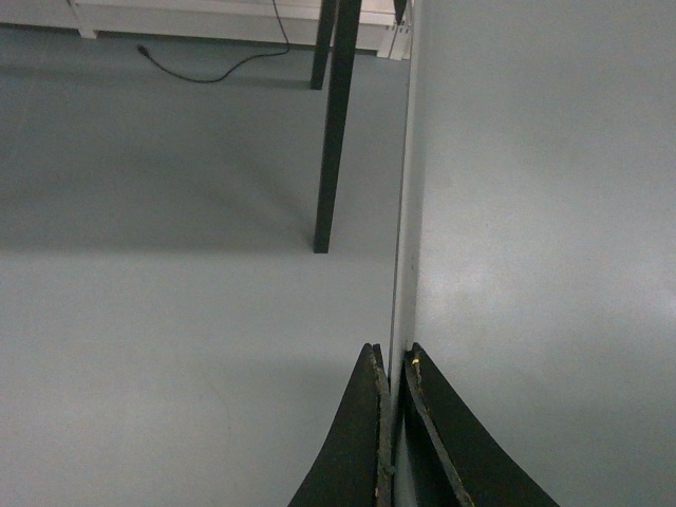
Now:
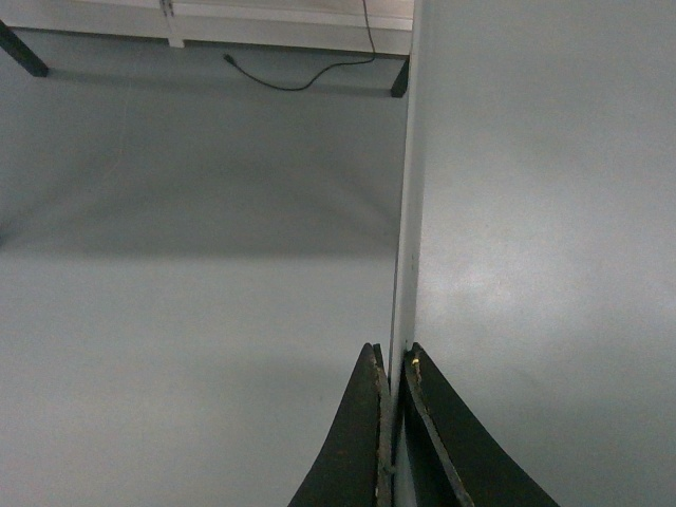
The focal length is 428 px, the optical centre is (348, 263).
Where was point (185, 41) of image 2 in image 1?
[96, 32]
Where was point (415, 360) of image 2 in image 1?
on the gripper
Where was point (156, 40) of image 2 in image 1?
[66, 31]
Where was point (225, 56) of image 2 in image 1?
[139, 48]
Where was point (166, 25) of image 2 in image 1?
[74, 15]
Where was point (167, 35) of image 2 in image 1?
[76, 25]
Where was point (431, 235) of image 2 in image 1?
moved
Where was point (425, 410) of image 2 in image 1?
on the gripper
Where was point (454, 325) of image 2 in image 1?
moved
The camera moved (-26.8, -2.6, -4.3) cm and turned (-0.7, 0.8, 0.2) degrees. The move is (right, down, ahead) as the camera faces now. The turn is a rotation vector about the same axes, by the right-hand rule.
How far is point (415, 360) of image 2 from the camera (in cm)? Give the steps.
Same point in image 1: it moves with the camera, so can't triangulate
Depth by eye ≈ 8.9 cm
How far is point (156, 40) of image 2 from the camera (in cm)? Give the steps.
Same point in image 1: (66, 31)
Lens distortion: small
Corrected for the turn = (66, 31) rotated by (0.7, -0.8, -0.2) degrees = (55, 23)
Disparity in x = 55 − 156 = -101 px
Pixels from centre = 55 − 348 = -293 px
Depth = (focal length × move right − pixels from centre × move ahead) ÷ disparity = (428 × (-26.8) − (-293) × (-4.3)) ÷ (-101) = (-11470.4 − 1259.9) ÷ (-101) = -12730.3 ÷ (-101) = 126.0 cm
